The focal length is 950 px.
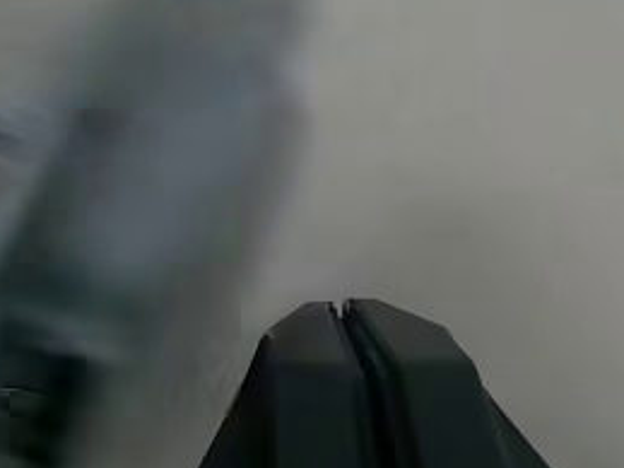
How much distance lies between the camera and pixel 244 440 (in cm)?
7.3

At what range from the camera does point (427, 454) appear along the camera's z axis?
0.07 meters

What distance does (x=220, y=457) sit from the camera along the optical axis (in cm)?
7.5

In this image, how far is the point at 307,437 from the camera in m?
0.07

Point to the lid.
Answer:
(155,131)

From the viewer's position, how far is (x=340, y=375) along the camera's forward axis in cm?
7.6

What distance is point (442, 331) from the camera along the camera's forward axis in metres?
0.09
